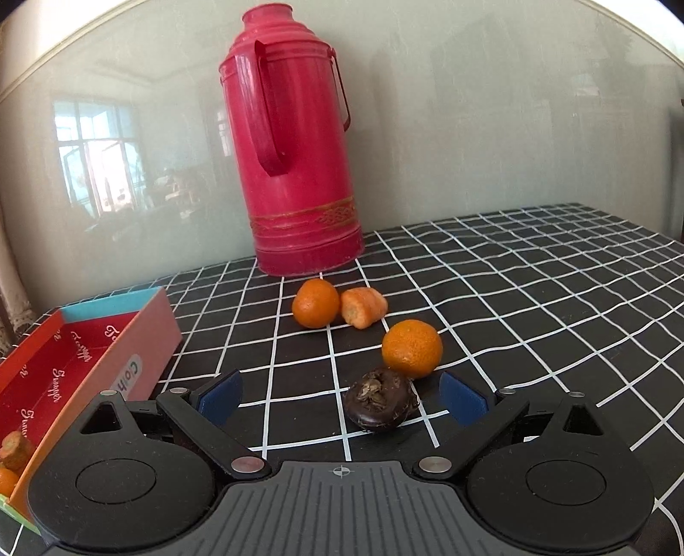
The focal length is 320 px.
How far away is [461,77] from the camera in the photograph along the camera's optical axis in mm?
422

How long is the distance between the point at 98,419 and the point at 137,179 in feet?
1.655

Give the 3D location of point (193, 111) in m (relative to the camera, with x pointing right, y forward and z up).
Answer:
(-0.232, 0.402, 0.289)

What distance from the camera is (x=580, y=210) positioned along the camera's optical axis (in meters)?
0.463

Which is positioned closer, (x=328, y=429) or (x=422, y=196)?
(x=328, y=429)

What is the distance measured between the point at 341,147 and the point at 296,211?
0.098 meters

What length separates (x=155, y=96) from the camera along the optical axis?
379 mm

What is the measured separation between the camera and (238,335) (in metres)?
0.277

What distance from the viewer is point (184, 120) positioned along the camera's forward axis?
0.406 meters

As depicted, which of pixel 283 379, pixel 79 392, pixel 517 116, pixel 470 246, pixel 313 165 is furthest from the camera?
pixel 517 116

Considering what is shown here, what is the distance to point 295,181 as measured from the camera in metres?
0.336

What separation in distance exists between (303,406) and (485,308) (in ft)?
0.549

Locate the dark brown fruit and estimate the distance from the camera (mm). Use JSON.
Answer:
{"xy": [381, 405], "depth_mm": 153}

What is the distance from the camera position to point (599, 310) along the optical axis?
0.684 ft

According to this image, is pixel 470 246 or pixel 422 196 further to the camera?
pixel 422 196

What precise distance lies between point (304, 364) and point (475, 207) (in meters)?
0.445

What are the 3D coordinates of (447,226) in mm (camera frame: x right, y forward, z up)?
(163, 463, 105)

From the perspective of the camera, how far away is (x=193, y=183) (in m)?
0.450
